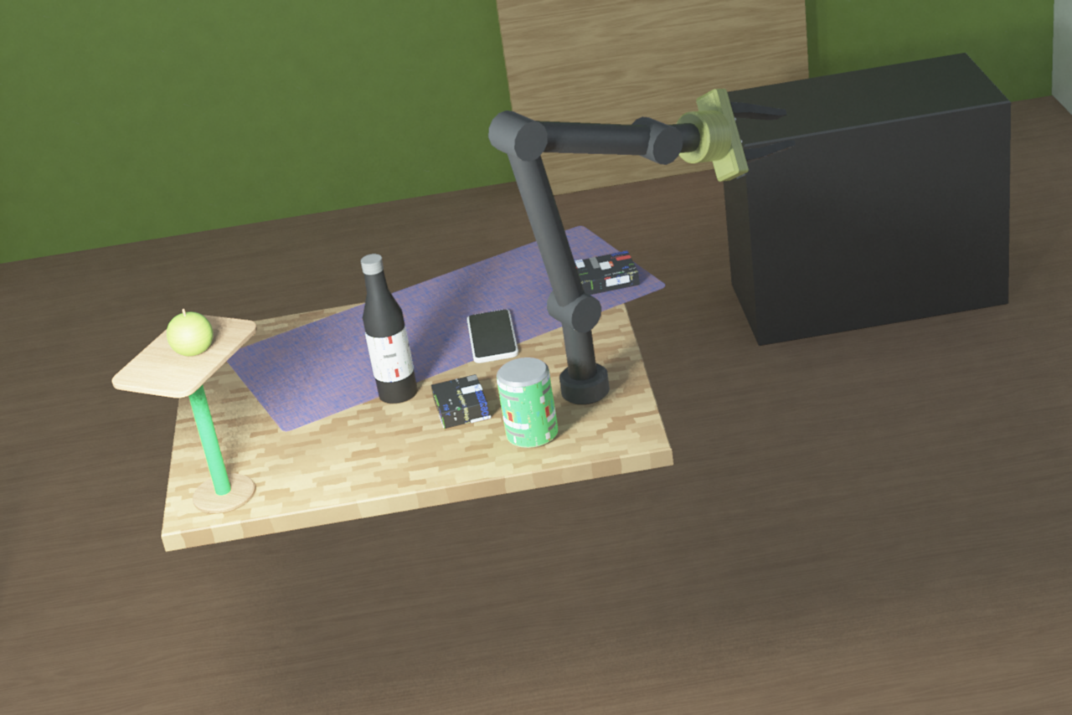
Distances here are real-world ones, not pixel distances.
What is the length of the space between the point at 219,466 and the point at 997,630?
5.533 feet

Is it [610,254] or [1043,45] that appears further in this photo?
[1043,45]

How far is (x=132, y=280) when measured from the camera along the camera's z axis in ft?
16.933

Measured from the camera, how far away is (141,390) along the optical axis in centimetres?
227.3

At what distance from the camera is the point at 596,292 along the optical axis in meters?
2.816

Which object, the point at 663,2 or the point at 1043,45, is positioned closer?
the point at 663,2

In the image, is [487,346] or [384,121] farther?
[384,121]

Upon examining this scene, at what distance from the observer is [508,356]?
2.678 metres

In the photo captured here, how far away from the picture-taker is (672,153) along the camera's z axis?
244.2 centimetres

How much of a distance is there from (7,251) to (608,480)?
2342 millimetres

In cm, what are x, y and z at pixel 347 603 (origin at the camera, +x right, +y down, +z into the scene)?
(-40.3, 52.4, 371.5)

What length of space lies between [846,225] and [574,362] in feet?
6.179

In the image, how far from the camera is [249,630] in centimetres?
367.8

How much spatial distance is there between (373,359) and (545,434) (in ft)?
1.001

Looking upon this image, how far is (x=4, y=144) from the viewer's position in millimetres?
5182

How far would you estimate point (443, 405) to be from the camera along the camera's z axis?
253.6cm

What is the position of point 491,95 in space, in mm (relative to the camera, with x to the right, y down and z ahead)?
(-135, -792, 5251)
